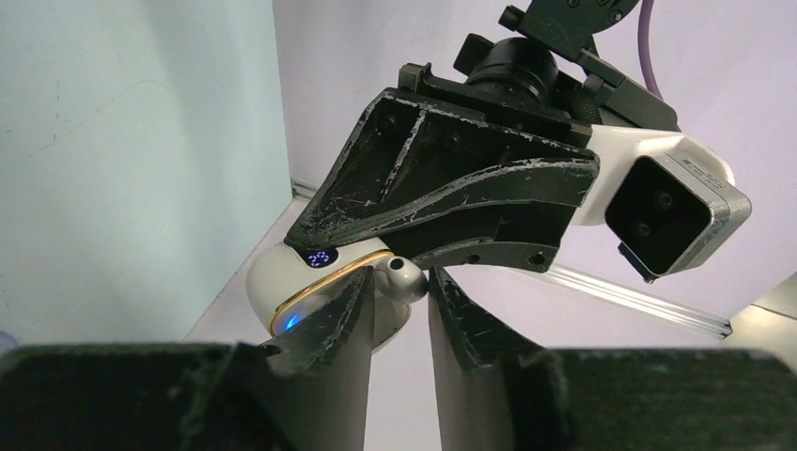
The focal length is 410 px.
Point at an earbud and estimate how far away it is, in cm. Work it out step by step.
Pixel: (402, 288)
Edges: (382, 262), (419, 299)
Size in the image = √((419 − 382)² + (299 − 262)²) = 52 px
Physical size ≈ 1.8 cm
Depth = focal length × physical size / size in the image = 410 × 1.8 / 52 = 14.2 cm
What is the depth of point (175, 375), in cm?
3.3
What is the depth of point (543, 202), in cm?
18.5
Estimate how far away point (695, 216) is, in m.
0.156
